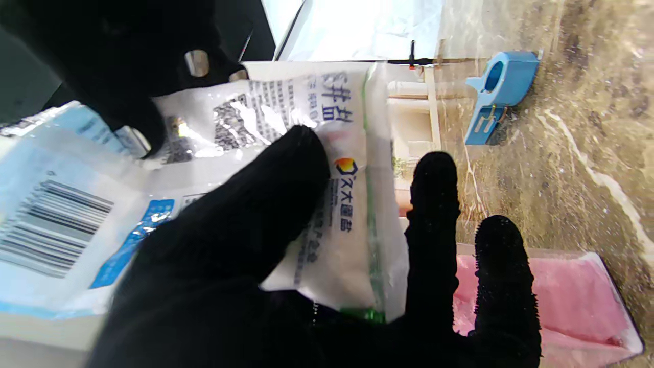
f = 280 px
Depth check: is the spot at pixel 233,266 in front of the spot at pixel 516,54 from the camera's point of view?
Answer: yes
Quick one: the spot at pixel 479,38 nearer the lens than the spot at pixel 360,173?
Answer: no
At what distance from the camera does the spot at pixel 593,248 appear? No need to be exact. Spell it out.
Answer: eighteen centimetres
hey which is further back, the spot at pixel 350,171 or the spot at pixel 472,173
Answer: the spot at pixel 472,173
Based on this photo, what's the distance between the spot at pixel 479,38 and the spot at pixel 360,173? No need to be exact. Spell it out.
Answer: forty-six centimetres
